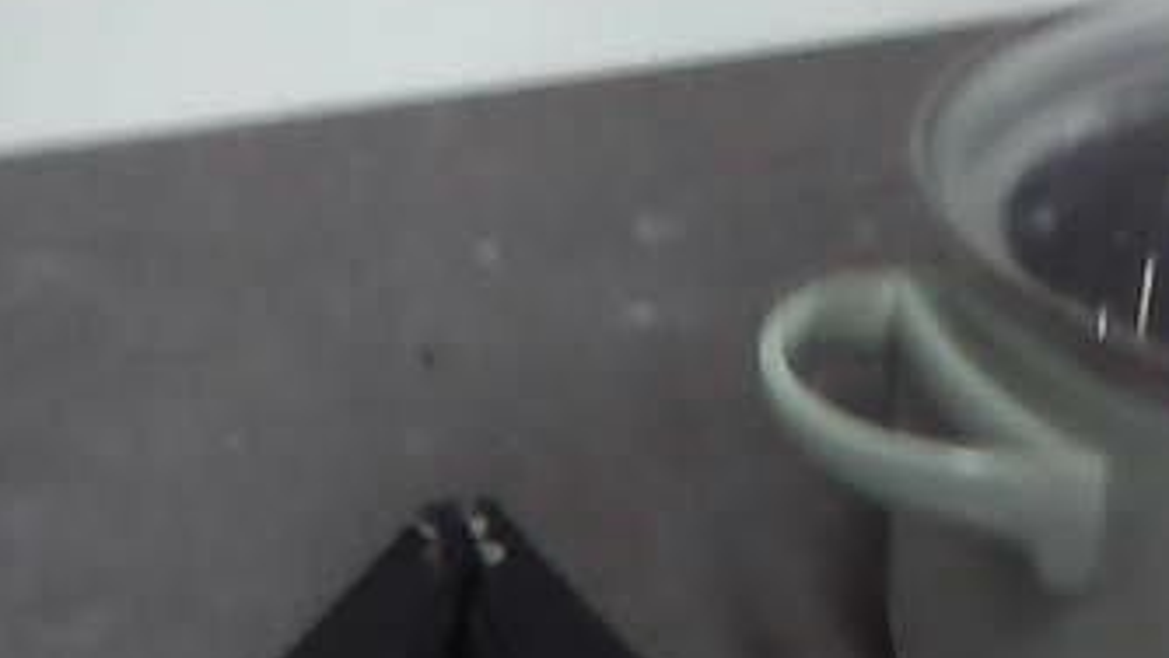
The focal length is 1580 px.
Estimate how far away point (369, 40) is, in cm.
80.1
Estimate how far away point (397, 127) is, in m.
0.77
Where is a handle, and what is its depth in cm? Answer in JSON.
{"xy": [1020, 484], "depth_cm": 25.1}
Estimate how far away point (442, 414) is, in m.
0.52
